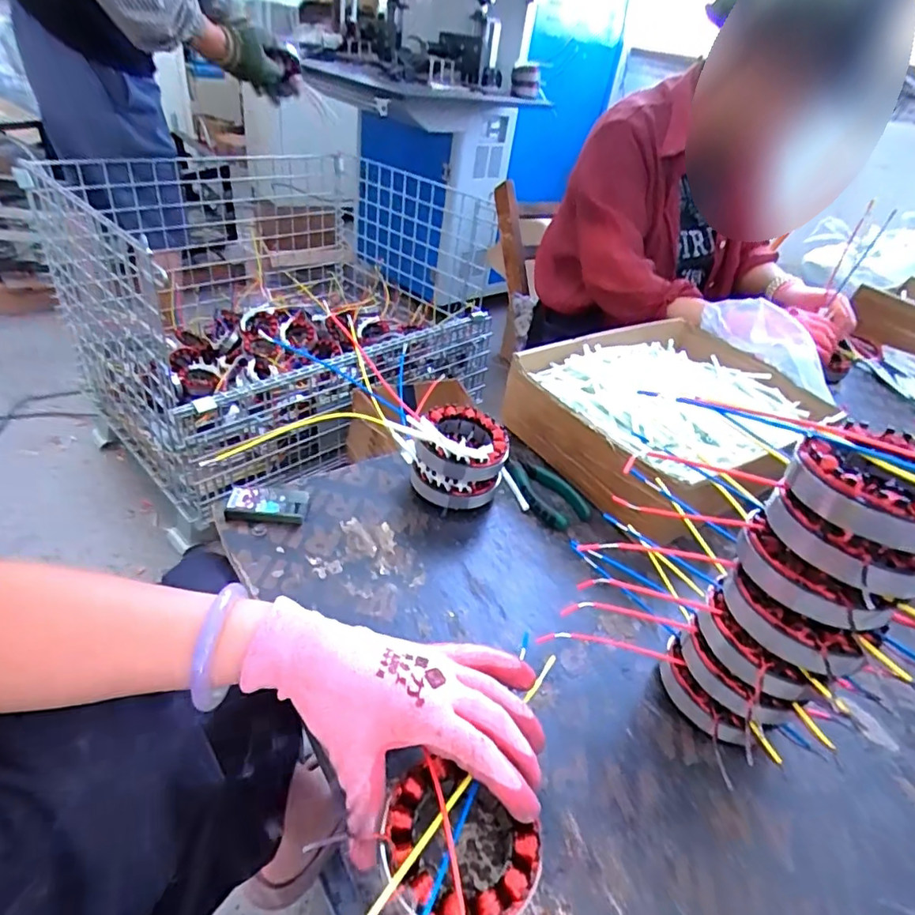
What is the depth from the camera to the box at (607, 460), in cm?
65.0
